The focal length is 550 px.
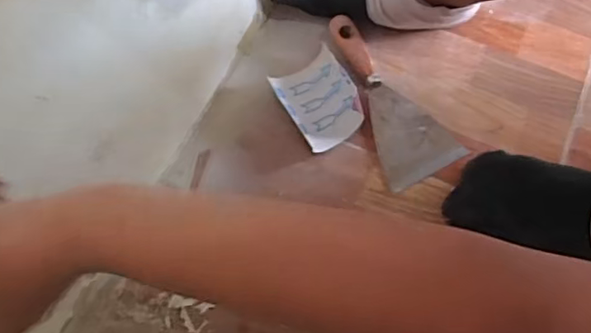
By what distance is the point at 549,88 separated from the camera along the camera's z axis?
1.850 feet

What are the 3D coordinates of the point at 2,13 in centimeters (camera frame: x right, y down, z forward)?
(-17.1, -9.1, 34.4)

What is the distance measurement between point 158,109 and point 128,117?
0.118ft

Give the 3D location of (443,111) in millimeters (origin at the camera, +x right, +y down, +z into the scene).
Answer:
(158, -58, 566)

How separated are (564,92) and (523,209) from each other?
16.9 centimetres

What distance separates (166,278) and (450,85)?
0.394 metres

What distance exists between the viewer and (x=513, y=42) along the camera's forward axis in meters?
0.585

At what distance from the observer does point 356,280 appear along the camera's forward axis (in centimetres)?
27.4

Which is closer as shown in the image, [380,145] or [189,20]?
[189,20]

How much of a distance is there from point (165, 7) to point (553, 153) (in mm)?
398

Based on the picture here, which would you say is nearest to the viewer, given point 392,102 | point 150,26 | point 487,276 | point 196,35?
point 487,276

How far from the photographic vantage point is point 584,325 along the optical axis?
239mm

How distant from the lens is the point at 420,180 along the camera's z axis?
54.2 centimetres

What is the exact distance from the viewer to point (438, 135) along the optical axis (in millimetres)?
556

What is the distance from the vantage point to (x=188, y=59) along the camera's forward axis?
52.3 cm

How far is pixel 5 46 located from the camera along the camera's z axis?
1.169ft

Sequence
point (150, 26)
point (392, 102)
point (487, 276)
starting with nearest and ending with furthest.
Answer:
point (487, 276), point (150, 26), point (392, 102)

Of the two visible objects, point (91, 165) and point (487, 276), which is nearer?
point (487, 276)

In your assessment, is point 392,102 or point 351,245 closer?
point 351,245

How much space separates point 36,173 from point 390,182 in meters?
0.304

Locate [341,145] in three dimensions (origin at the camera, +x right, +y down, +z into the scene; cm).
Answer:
(4.9, -2.2, 56.9)

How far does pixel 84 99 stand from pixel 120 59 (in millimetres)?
42

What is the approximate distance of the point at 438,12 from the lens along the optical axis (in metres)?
0.521
